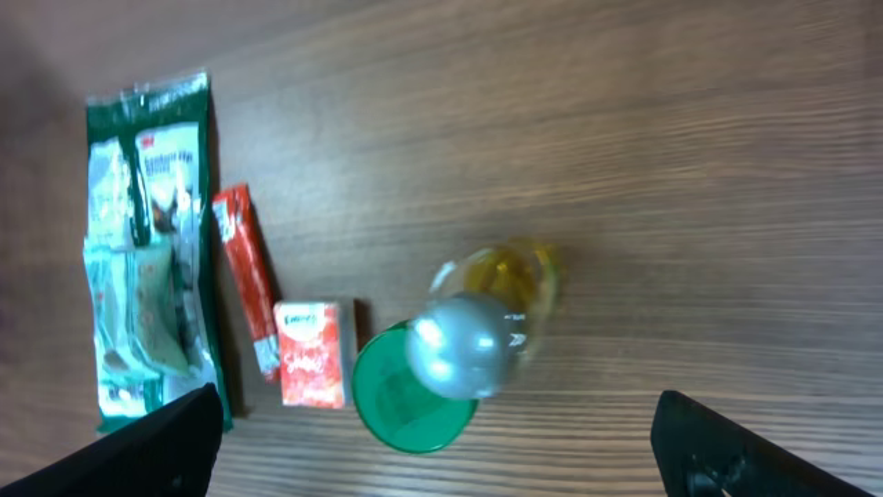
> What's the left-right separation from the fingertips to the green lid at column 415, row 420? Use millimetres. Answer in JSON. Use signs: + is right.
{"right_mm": -11}
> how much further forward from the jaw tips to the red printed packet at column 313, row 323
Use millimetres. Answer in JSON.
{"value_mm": 186}
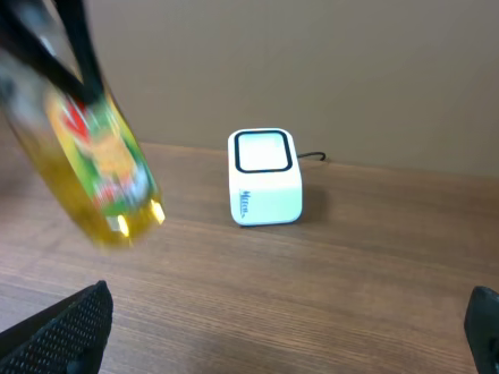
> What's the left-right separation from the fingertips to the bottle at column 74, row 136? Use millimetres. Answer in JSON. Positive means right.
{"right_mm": -123}
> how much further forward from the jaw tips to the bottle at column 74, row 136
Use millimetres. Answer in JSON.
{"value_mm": 125}
